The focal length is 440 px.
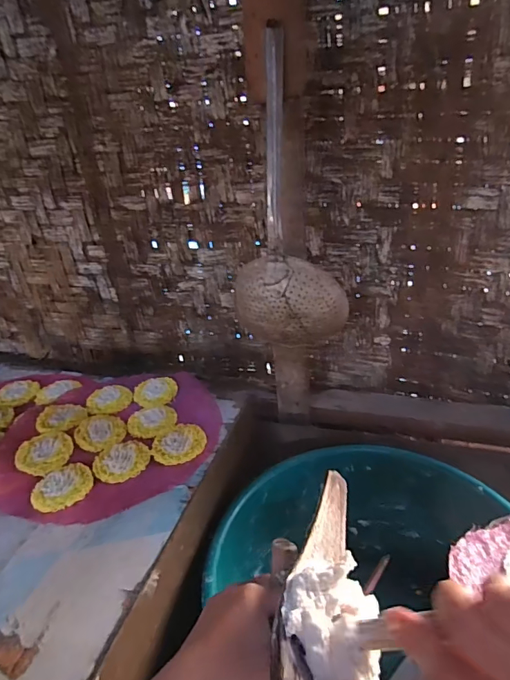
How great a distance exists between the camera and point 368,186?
29.68 inches

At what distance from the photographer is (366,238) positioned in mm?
796

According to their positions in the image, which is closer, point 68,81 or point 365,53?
point 365,53

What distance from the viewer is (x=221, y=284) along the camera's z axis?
2.994ft

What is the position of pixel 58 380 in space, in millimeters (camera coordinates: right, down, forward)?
(-381, 78, 853)

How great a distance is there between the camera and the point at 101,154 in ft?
2.772

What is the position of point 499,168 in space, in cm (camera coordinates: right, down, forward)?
(37.9, -26.5, 68.1)

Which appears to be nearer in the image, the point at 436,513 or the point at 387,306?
the point at 436,513

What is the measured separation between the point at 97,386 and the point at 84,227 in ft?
1.148

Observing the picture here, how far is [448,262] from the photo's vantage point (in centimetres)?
77.2

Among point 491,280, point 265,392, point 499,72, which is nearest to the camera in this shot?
point 499,72

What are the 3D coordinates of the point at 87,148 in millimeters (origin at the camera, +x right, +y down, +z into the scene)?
(-323, -369, 848)

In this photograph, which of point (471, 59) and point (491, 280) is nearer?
point (471, 59)

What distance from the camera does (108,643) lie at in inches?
16.71

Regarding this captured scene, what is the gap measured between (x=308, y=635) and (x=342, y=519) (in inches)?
5.29

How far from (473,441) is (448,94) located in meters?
0.616

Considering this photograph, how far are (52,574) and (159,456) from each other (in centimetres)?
20.0

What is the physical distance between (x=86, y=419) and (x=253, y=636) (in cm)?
52.7

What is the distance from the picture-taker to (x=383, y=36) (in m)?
0.655

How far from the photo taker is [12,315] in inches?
45.38

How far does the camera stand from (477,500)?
2.114ft

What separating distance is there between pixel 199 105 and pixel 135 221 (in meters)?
0.255

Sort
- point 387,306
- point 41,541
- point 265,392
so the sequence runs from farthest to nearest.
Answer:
point 265,392 > point 387,306 > point 41,541
